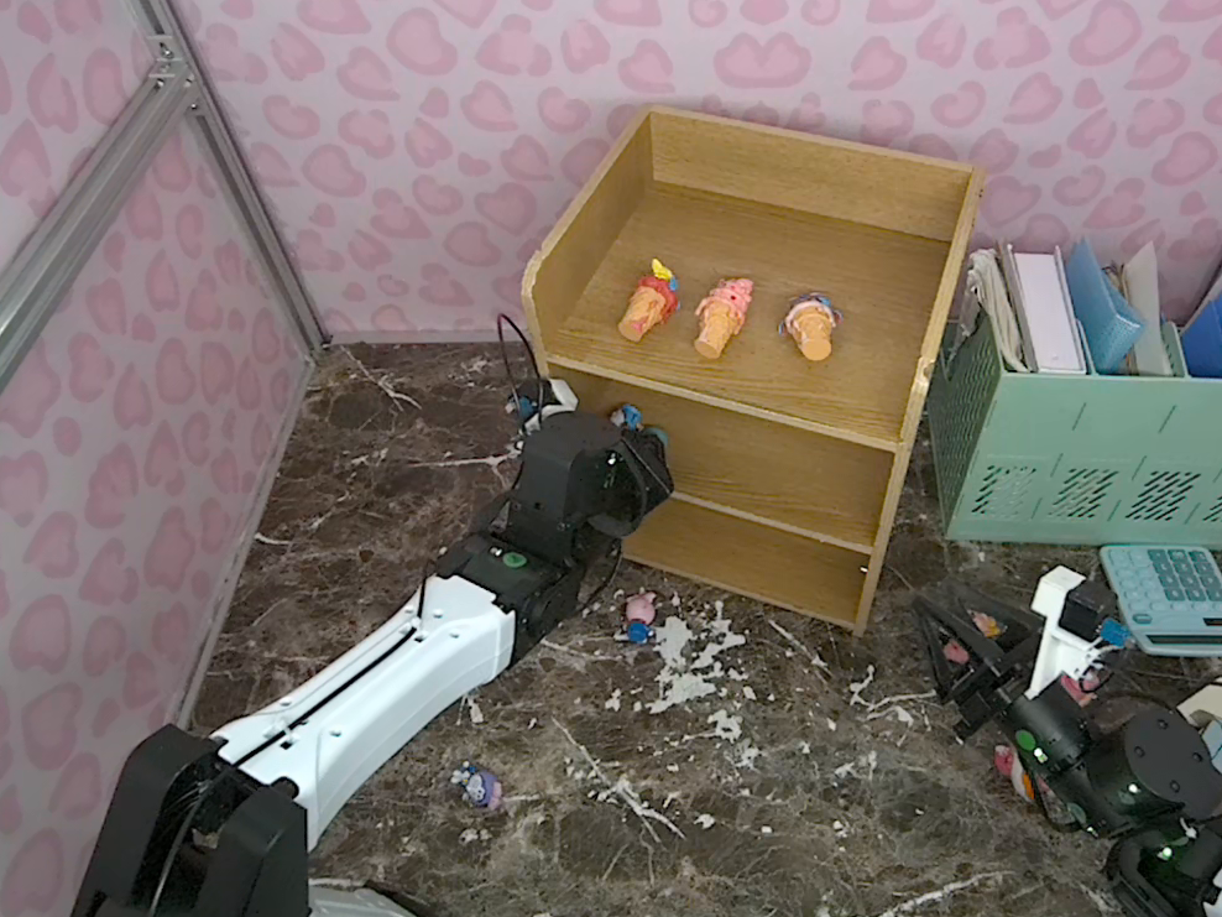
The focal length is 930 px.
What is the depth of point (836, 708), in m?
0.91
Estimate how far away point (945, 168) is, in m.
0.81
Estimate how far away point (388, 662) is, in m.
0.52
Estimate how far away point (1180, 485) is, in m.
0.93
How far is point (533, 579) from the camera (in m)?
0.61
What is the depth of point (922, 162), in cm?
80.9
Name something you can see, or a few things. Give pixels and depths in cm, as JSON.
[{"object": "blue pink pig figure", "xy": [641, 608], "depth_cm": 95.3}, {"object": "mint green calculator", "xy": [1180, 600], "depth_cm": 96.2}, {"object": "mint green file organizer", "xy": [1024, 456], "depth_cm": 90.9}, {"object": "papers and folders", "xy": [1063, 309], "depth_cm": 88.1}]
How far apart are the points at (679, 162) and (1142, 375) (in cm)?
48.6
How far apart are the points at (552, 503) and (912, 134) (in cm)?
66.0
